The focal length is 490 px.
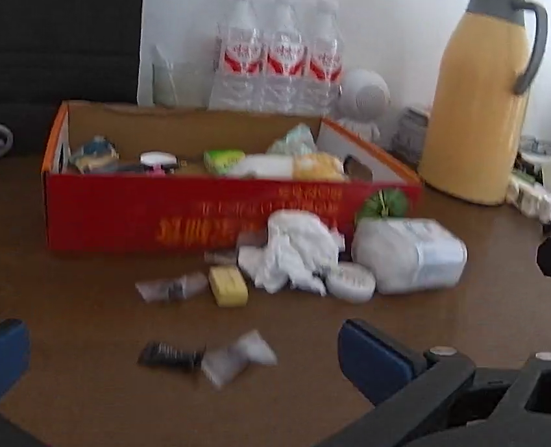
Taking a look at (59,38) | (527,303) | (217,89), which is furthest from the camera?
(217,89)

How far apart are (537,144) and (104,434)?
971 millimetres

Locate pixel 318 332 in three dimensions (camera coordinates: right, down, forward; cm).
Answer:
(3.1, 7.5, 33.1)

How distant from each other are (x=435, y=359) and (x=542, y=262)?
0.160 metres

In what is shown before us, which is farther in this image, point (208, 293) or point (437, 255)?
point (437, 255)

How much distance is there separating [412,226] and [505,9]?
37.4 cm

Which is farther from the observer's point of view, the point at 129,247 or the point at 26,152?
the point at 26,152

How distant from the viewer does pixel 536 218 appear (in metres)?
0.634

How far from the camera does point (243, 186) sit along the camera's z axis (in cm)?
37.3

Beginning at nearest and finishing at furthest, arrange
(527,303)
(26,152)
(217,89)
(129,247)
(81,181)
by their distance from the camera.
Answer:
(81,181), (129,247), (527,303), (26,152), (217,89)

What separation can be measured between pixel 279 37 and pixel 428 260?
1.323ft

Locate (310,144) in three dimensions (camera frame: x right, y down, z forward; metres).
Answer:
(0.042, -0.092, 0.566)

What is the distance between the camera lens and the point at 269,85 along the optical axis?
25.98 inches

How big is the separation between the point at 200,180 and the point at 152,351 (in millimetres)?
139

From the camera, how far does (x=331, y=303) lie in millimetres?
367

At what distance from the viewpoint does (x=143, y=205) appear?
0.353 m

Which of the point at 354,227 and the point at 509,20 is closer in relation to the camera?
the point at 354,227

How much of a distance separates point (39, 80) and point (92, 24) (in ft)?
0.305

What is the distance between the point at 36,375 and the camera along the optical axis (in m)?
0.239

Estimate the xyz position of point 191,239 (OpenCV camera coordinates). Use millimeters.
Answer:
(-66, 12, 382)

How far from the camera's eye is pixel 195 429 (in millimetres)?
234

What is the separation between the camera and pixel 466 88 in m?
0.600

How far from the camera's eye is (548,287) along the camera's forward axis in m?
0.447
